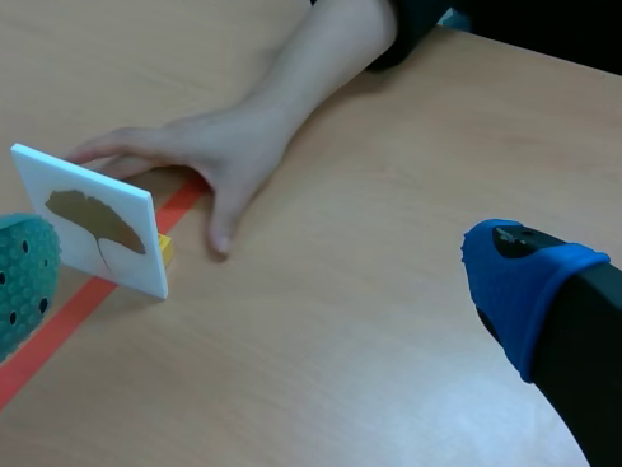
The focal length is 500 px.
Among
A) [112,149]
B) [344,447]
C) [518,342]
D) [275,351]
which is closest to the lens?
[518,342]

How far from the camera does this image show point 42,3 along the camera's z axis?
59.2 cm

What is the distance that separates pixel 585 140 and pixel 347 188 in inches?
9.51

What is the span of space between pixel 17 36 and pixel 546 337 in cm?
63.4

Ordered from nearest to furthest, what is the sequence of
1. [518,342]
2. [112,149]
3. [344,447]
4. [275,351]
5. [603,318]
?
[603,318], [518,342], [344,447], [275,351], [112,149]

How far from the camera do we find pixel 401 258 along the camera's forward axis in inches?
14.65

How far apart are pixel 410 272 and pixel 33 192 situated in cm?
25.6

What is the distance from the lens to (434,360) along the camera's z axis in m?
0.322

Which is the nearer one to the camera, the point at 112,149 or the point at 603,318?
the point at 603,318

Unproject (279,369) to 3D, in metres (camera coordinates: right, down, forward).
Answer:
(-0.020, 0.085, 0.314)

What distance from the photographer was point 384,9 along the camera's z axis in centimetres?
43.7

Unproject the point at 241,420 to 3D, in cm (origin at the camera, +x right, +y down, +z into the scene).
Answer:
(-4.1, 11.0, 29.3)

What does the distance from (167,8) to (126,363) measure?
456mm

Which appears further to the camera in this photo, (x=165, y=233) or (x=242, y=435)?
(x=165, y=233)

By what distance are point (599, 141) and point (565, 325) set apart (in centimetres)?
46.3

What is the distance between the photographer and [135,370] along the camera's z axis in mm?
310

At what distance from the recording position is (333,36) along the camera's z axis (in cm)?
41.4

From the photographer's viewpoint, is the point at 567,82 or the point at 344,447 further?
the point at 567,82

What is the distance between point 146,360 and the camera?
314 millimetres

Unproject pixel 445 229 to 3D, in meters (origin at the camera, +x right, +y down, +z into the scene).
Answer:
(0.106, -0.003, 0.392)

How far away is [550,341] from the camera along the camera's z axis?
87 mm

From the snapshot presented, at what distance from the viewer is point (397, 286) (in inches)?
14.05

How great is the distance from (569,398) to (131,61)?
537mm
